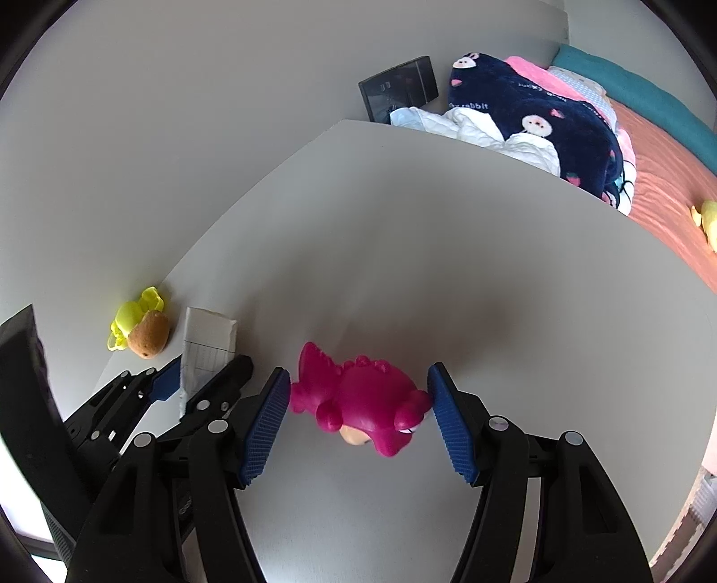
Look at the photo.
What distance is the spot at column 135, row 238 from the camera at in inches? about 7.9 in
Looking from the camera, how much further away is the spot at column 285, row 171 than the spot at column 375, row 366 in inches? about 6.3 in
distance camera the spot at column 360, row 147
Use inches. about 10.0 in
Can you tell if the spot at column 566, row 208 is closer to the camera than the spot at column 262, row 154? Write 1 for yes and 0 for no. 1
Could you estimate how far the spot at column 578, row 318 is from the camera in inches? about 4.8 in
